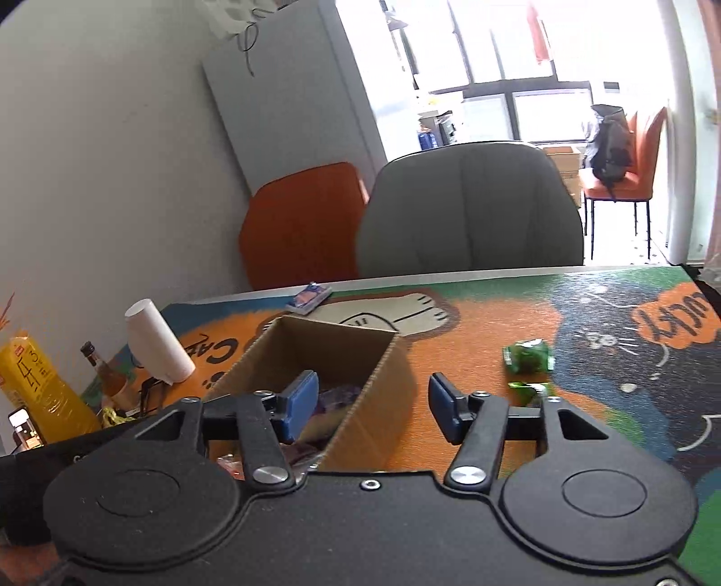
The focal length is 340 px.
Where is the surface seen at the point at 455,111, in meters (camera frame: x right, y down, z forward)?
(0.633, -1.393, 2.176)

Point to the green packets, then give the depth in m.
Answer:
(528, 355), 0.311 m

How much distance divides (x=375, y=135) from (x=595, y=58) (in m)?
2.620

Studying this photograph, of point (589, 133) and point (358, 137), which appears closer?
point (358, 137)

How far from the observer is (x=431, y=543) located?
40 mm

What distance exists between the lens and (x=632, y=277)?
1.264 feet

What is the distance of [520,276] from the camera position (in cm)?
47.5

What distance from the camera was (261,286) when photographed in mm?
1025

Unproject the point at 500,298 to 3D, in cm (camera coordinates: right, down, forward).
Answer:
(18.2, 0.1, 44.7)

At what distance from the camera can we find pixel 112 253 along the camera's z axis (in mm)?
685

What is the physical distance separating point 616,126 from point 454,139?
94.7 centimetres

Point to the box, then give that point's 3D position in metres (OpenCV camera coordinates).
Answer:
[315, 360], at (-0.064, 0.071, 0.377)

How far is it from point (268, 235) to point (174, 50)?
76.1 cm

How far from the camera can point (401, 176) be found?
0.683 metres

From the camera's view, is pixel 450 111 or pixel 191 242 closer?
pixel 191 242

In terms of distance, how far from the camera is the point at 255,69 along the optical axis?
813mm

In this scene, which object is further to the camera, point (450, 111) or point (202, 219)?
point (450, 111)

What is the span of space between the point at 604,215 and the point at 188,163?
8.167 ft

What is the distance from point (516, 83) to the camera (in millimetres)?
2311
